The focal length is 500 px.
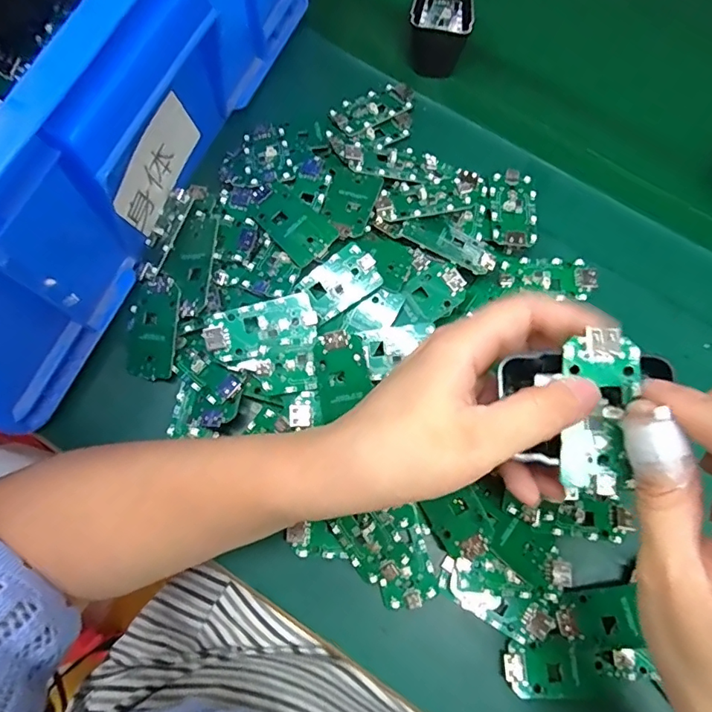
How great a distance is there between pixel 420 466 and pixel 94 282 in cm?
23.5

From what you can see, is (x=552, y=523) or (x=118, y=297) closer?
(x=552, y=523)

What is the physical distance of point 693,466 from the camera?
16.6 cm

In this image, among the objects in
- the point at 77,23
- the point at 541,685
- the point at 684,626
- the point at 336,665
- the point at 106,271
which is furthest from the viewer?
the point at 336,665

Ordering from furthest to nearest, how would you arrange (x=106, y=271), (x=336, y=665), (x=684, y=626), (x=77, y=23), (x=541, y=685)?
(x=336, y=665)
(x=106, y=271)
(x=541, y=685)
(x=77, y=23)
(x=684, y=626)

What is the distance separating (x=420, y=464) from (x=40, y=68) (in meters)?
0.215

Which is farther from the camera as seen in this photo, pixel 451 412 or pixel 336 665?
pixel 336 665

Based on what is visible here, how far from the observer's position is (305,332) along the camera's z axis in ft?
0.965

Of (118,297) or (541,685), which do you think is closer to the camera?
(541,685)

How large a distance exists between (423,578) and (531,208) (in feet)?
0.817

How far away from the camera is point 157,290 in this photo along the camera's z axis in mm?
316

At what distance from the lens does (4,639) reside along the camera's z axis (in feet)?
0.675

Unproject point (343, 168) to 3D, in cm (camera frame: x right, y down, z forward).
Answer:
(-0.9, -12.7, 34.1)

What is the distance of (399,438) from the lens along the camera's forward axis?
18.6cm

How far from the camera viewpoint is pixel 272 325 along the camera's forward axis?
29.3 cm

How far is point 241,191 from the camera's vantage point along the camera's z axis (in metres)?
0.327

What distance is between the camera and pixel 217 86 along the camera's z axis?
1.087 ft

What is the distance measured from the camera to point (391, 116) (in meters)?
0.366

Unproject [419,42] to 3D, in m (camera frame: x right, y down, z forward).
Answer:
(0.047, -0.232, 0.371)

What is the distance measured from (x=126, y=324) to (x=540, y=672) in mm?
318

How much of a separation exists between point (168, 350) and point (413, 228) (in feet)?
0.567

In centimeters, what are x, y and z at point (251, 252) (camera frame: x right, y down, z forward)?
(-6.5, -6.4, 31.3)

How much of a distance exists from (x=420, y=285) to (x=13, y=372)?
0.771ft
